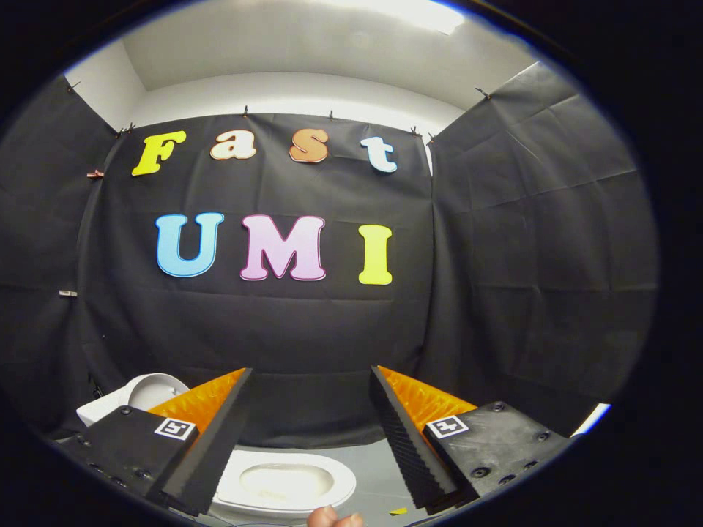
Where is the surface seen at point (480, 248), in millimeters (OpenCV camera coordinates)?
(571, -76, 925)

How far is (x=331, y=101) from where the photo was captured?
113.2cm

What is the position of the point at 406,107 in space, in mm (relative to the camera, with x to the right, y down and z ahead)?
(457, -1292, 1305)

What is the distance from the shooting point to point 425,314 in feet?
3.626

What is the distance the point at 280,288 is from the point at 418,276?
0.641 m

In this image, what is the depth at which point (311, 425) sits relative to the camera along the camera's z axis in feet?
2.959

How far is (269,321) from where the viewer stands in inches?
34.93

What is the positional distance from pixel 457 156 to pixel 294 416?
68.10 inches

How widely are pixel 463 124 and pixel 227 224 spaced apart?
1.382 meters

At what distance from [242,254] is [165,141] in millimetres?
901

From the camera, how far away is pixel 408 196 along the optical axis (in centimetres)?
116.2

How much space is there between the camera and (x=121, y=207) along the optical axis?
684 mm

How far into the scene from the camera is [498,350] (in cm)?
74.6

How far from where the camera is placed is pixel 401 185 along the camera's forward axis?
115.6cm

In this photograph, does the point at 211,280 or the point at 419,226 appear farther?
the point at 419,226

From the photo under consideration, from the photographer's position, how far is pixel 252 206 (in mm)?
918

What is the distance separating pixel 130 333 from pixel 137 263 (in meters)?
0.379

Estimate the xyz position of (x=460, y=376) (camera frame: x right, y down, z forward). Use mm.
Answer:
(532, 589, 890)

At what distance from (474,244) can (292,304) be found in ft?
2.786

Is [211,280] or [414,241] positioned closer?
[211,280]

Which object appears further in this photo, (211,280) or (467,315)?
(467,315)
